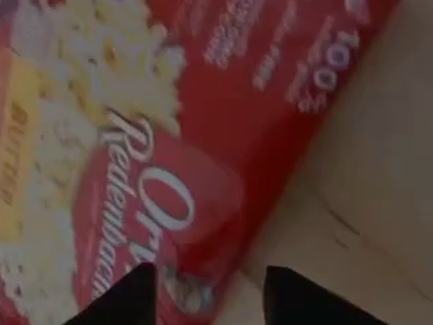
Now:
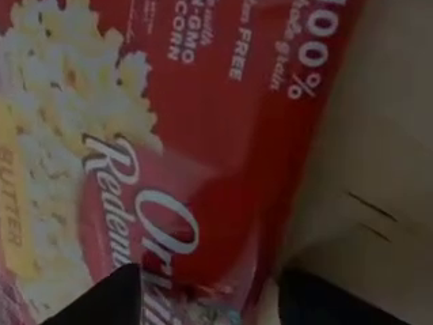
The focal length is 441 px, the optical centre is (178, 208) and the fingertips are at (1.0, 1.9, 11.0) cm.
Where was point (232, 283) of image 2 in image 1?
[212, 264]
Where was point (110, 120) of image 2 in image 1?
[137, 100]
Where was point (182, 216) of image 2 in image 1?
[181, 197]
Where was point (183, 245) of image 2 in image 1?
[175, 222]
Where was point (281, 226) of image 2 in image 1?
[264, 220]
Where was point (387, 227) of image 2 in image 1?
[347, 237]
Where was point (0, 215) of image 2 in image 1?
out of view
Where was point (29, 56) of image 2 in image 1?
[72, 30]
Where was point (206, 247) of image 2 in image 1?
[196, 228]
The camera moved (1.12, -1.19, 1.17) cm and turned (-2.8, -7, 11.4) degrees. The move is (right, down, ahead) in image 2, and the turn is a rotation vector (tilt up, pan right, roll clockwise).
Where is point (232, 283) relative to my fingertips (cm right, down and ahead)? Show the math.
Match in image 1: (212, 264)
Lens distortion: small
Without the rotation = (212, 264) rotated by (2.8, 7, -11.4) degrees = (275, 230)
Parallax in y = 230 − 283 = -53 px
Pixels from centre = 230 − 208 = 22 px
Depth = (focal length × move down − pixels from centre × move ahead) / parallax = (441 × (-1.19) − 22 × 1.17) / (-53) = (-524.79 − 25.74) / (-53) = -550.53 / (-53) = 10.4 cm
Right of the camera = (x − centre x) × depth / focal length = (232 − 178) × 10.4 / 441 = 1.3 cm
Down from the camera = (y − centre y) × depth / focal length = (283 − 208) × 10.4 / 441 = 1.8 cm
Offset = (right, down, depth) − fingertips = (1.3, 1.8, 10.4) − (1.0, 1.9, 11.0) = (0.3, -0.1, -0.6) cm
Would closing now pinch that exact spot? yes
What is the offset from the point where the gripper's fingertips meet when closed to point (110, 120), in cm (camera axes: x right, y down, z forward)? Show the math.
Match in image 1: (137, 100)
Lens distortion: small
Without the rotation = (137, 100) rotated by (2.8, 7, -11.4) degrees = (168, 83)
Parallax in x = 168 − 110 = 58 px
Pixels from centre = 168 − 178 = -10 px
Depth = (focal length × move right − pixels from centre × move ahead) / parallax = (441 × 1.12 − (-10) × 1.17) / 58 = (493.92 − (-11.7)) / 58 = 505.62 / 58 = 8.7 cm
Right of the camera = (x − centre x) × depth / focal length = (110 − 178) × 8.7 / 441 = -1.3 cm
Down from the camera = (y − centre y) × depth / focal length = (120 − 208) × 8.7 / 441 = -1.7 cm
Offset = (right, down, depth) − fingertips = (-1.3, -1.7, 8.7) − (1.0, 1.9, 11.0) = (-2.3, -3.6, -2.3) cm
Would closing now pinch that exact spot? no
